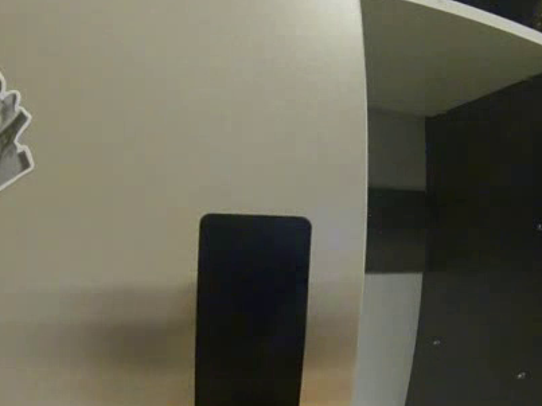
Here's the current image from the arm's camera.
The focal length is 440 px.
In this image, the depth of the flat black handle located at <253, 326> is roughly 12.3 cm.
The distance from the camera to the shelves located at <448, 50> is 31.2 cm.
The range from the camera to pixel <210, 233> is 12.8 cm.
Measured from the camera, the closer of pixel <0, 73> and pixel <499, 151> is pixel <0, 73>.
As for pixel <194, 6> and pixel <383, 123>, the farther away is pixel <383, 123>.
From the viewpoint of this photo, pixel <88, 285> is 15.9 cm away.
